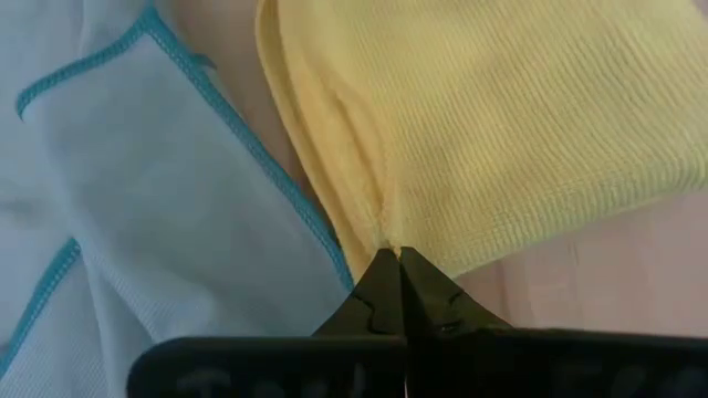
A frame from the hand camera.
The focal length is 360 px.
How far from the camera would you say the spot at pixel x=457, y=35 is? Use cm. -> 13.2
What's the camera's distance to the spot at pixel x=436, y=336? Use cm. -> 6.4
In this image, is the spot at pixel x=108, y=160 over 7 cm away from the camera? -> yes
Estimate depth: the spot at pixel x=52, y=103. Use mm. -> 120
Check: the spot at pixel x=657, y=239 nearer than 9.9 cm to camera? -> no
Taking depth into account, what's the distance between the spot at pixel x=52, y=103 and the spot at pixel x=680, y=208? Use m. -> 0.228
